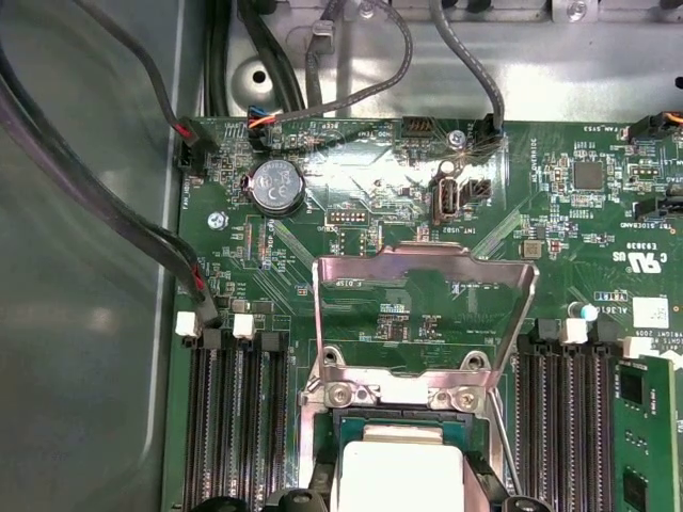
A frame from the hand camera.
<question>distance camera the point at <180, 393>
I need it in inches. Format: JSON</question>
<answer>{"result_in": 6.4}</answer>
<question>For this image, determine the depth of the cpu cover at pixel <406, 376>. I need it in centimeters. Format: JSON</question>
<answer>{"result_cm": 15.8}</answer>
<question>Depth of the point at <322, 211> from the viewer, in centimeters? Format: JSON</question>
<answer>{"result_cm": 16.8}</answer>
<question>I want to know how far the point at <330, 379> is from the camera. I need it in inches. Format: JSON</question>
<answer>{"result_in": 6.2}</answer>
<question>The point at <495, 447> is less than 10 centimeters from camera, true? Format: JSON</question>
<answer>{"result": false}</answer>
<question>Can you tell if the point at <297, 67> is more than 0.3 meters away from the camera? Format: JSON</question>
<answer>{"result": false}</answer>
